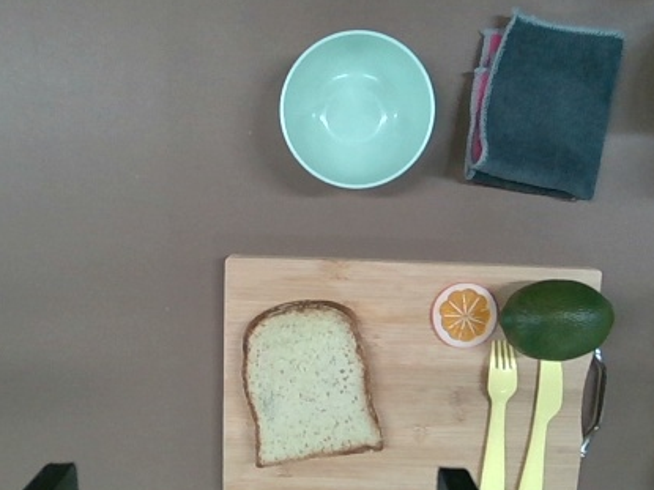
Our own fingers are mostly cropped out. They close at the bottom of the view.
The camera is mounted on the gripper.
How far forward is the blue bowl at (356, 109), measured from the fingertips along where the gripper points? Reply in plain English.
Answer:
The remaining forward travel before the fingers are even with the blue bowl at (356, 109) is 36.9 centimetres.
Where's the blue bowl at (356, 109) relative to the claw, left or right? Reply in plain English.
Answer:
From the hand's current position, the blue bowl at (356, 109) is to the right.
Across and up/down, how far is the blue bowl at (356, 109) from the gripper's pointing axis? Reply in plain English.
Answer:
To line the gripper up with the blue bowl at (356, 109) in its own frame, it should move 5.9 centimetres right and 14.6 centimetres up.
